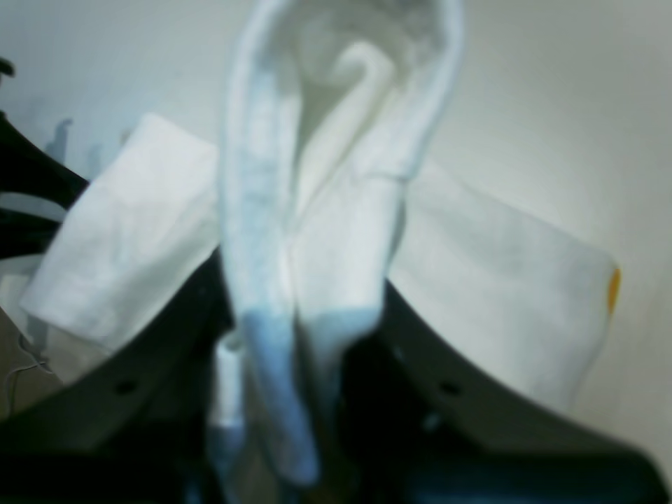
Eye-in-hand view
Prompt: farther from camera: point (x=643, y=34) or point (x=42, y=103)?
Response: point (x=42, y=103)

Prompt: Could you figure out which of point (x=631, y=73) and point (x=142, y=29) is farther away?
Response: point (x=142, y=29)

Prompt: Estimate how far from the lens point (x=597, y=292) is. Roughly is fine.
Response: about 16 centimeters

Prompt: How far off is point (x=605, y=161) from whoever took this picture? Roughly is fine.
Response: about 17 centimeters

